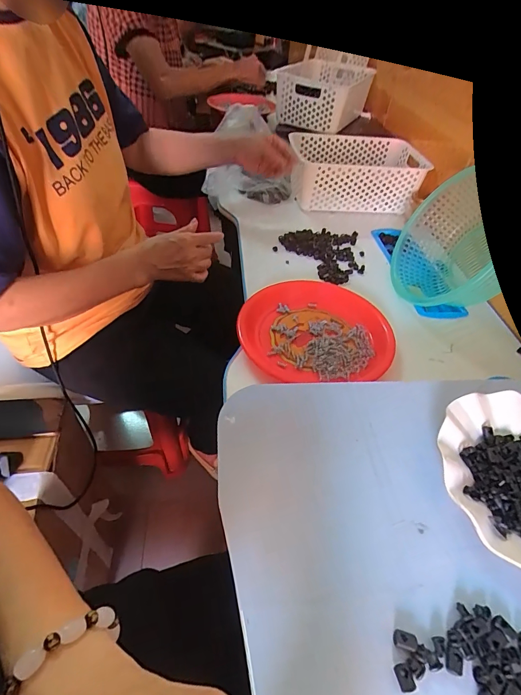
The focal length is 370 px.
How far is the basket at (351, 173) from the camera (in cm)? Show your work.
Endpoints: (292, 170), (426, 176)
Real size ≈ 31.5 cm
Size in the image = √((426 − 292)² + (176 − 170)²) = 134 px
Depth = focal length × real size / size in the image = 370 × 31.5 / 134 = 87.0 cm
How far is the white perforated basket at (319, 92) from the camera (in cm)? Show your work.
Endpoints: (276, 77), (374, 77)
Real size ≈ 25.8 cm
Size in the image = 374 − 276 = 98 px
Depth = focal length × real size / size in the image = 370 × 25.8 / 98 = 97.4 cm
